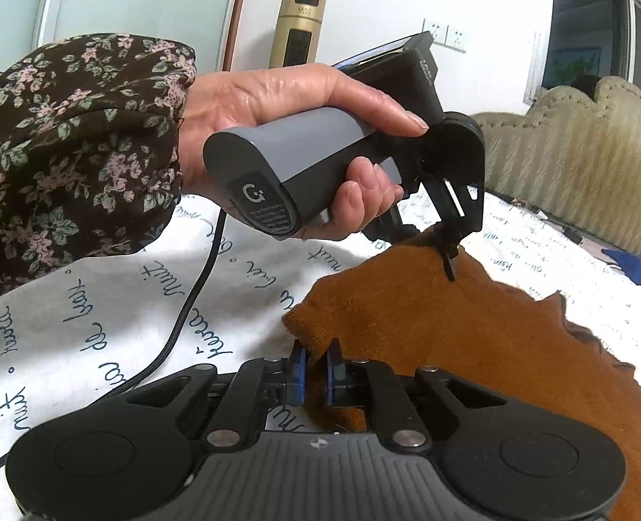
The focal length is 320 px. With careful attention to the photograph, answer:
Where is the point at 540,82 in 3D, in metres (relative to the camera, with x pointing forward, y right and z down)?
(0.863, 0.851, -0.703)

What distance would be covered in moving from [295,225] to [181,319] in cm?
12.6

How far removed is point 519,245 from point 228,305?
0.434 metres

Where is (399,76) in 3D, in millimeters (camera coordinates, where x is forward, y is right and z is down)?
(142, 41, -96)

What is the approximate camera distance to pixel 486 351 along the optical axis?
20.2 cm

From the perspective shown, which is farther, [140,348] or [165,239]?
[165,239]

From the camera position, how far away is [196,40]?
0.756 metres

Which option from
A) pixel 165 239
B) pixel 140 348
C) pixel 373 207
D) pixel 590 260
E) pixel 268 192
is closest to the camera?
pixel 268 192

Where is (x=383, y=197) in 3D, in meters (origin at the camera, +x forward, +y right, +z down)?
(0.141, 0.028, -0.029)

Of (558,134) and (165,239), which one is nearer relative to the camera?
(165,239)

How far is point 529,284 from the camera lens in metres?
0.331

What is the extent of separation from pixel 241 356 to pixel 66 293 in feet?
0.468

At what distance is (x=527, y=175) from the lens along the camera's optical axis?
98.7 cm

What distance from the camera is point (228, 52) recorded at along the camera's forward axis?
95.2 cm

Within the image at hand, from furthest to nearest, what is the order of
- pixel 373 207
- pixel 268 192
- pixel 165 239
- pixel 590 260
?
pixel 590 260 → pixel 165 239 → pixel 373 207 → pixel 268 192

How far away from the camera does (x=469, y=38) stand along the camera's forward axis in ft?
2.763

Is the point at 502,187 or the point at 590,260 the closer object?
the point at 590,260

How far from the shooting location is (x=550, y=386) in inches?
7.12

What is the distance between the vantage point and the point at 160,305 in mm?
198

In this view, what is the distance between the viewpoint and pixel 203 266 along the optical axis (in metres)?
0.243

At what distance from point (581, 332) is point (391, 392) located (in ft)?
1.069

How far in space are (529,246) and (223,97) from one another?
1.627 ft

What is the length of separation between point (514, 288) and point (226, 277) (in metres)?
0.284
